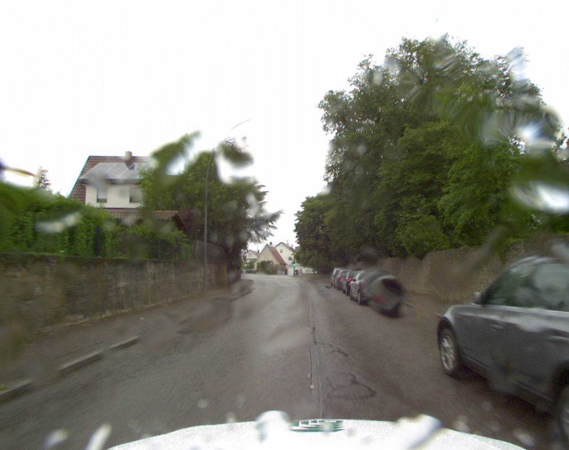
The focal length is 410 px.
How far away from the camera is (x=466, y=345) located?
16.2ft

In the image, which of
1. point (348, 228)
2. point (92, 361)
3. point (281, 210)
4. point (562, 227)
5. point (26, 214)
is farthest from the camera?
point (281, 210)

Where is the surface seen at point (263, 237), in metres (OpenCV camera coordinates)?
(-2.71, 1.77, 54.96)

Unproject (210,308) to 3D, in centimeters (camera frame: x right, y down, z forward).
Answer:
(-277, 311, 1531)

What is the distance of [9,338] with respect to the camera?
26.3 ft

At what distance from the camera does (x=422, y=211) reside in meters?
22.6

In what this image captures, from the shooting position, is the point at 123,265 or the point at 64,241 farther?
the point at 123,265

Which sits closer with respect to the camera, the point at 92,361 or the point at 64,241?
the point at 92,361

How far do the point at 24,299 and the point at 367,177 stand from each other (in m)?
25.3

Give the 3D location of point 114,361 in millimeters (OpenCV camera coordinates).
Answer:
(-2947, 2342, 7092)

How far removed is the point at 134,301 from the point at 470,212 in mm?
11727

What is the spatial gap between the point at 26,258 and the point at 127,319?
3558mm

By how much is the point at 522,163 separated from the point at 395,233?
1270cm

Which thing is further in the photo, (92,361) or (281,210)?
(281,210)

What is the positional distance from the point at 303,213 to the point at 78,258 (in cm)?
5772

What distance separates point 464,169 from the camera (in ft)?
48.5

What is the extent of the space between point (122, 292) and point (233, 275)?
23700 millimetres

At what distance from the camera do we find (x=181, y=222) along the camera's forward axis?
2160 centimetres

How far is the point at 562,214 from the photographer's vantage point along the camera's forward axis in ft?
37.8

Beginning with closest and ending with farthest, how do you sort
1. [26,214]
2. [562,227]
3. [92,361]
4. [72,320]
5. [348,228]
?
[92,361] < [26,214] < [72,320] < [562,227] < [348,228]

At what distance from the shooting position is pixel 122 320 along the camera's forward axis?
11.5 m

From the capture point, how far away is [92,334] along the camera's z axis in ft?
29.9

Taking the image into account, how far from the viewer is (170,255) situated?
1821 centimetres
